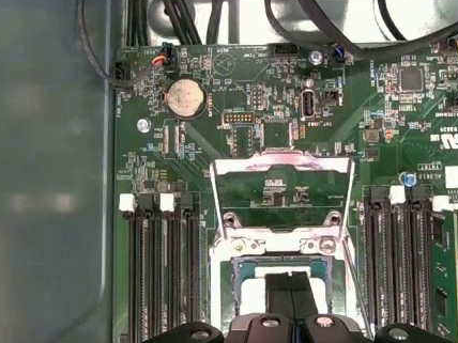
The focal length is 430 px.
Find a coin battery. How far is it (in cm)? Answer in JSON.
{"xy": [184, 97], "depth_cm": 22.7}
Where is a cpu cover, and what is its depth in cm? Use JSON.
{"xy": [281, 165], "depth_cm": 22.6}
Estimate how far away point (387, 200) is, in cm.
21.5
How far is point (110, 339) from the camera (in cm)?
22.3
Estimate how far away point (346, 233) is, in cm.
22.3
